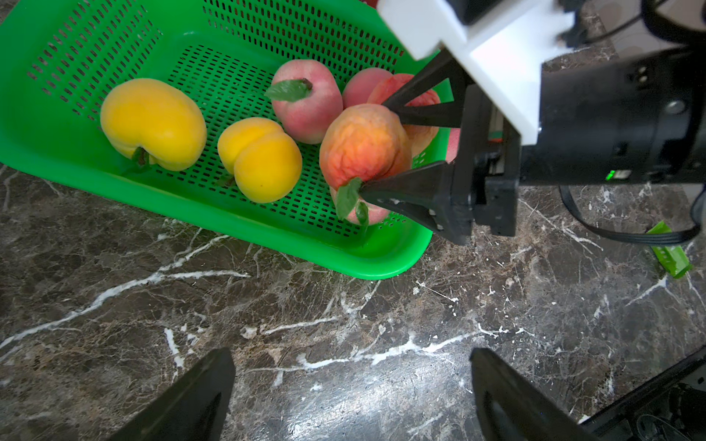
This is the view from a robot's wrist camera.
Gripper-to-green basket seen at 213,213 alignment offset, please. (Unit: cm) -> 10.6 cm left; 0.5 cm up
I want to know how far the leaf seen at 289,90 is from the camera. (Unit: cm) -> approximately 24.9 cm
For the gripper to line up with the leaf seen at 289,90, what vertical move in the end effector's frame is needed in cm? -> 8.4 cm up
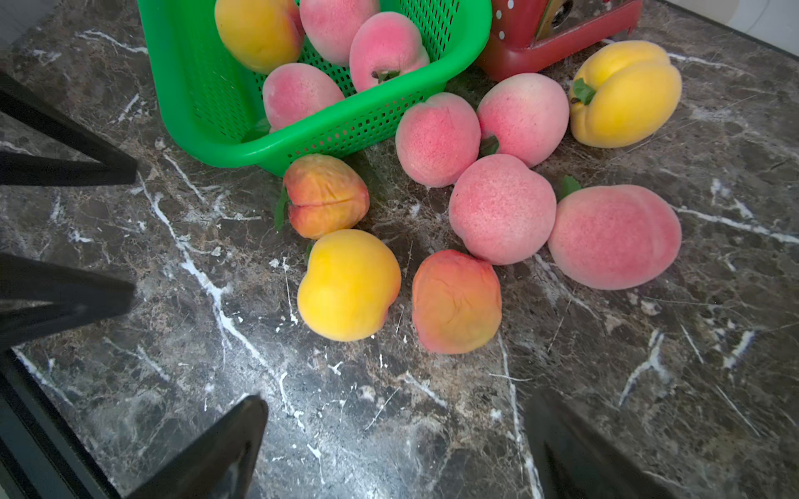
Gripper-to-toaster seen at 510,52 alignment offset, please. (Unit: cm) -> 10.2 cm right; 12.3 cm up
I want to know how far the toaster seen at 510,52 is from the camera. (Unit: cm) -> approximately 25.9 cm
